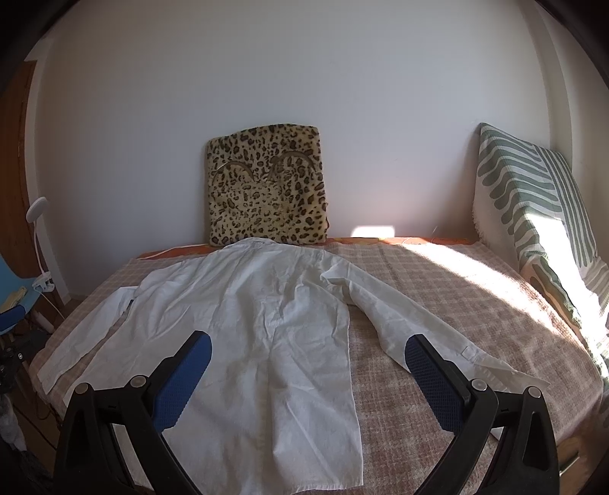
In camera coordinates, point (x=500, y=265) has a depth of 18 in.
Relative to the camera, point (x=278, y=78) sits at a depth of 21 in.
The distance between the camera and point (x=286, y=439) comes out to 8 in.
Depth-wise, point (x=106, y=249) exceeds the leopard-print cushion at (x=268, y=194) by 9 in.
Along the camera's viewing axis, the bed at (x=438, y=289) is 16 in out.
Depth comparison of point (x=384, y=392) and point (x=477, y=314): the farther is point (x=477, y=314).
